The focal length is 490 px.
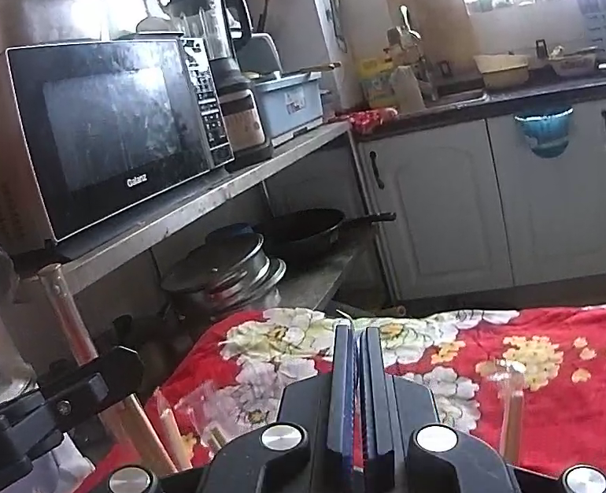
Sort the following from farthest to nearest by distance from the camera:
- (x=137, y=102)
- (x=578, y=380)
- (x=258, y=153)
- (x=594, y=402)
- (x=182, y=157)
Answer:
(x=258, y=153), (x=182, y=157), (x=137, y=102), (x=578, y=380), (x=594, y=402)

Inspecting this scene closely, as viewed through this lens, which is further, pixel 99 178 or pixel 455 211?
pixel 455 211

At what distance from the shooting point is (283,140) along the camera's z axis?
1.251 meters

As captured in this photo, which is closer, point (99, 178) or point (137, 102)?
point (99, 178)

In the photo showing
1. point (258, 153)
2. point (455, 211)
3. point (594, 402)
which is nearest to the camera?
point (594, 402)

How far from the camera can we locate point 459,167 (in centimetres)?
143.7

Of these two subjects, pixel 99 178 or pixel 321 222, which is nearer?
pixel 99 178

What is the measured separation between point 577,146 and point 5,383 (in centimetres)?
148.4

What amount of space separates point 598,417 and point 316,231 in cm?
111.0

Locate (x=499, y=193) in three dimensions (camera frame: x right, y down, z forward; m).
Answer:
(0.611, -0.164, 1.419)

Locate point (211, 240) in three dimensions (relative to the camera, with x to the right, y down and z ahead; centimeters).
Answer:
(-22.0, -1.3, 114.7)

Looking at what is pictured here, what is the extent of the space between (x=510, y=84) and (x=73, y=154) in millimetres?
1503

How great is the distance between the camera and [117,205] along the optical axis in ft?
2.153

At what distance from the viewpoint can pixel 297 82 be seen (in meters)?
1.284

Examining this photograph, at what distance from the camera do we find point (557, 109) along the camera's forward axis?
124.5cm

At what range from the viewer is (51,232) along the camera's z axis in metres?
0.547

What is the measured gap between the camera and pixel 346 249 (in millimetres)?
1394

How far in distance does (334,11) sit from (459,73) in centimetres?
57.3

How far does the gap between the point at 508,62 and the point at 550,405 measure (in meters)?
1.544

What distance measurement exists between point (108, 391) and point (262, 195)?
1533mm

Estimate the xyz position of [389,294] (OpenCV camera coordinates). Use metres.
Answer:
(0.294, 0.164, 1.639)

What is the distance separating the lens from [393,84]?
5.600ft

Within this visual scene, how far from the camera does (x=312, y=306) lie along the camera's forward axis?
1.109 meters
